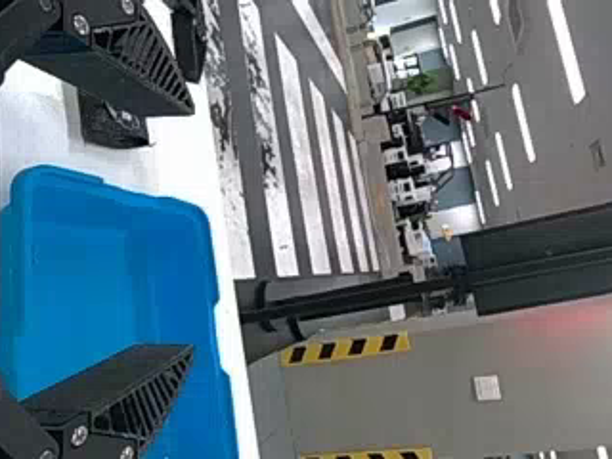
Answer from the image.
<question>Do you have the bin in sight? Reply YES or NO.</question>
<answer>YES.</answer>
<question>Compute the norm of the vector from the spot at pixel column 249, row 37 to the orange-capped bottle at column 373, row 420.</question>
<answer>This photo doesn't show any orange-capped bottle.</answer>
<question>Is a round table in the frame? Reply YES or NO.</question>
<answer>NO.</answer>
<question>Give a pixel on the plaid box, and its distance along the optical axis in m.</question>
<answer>The camera can't see the plaid box from here.</answer>
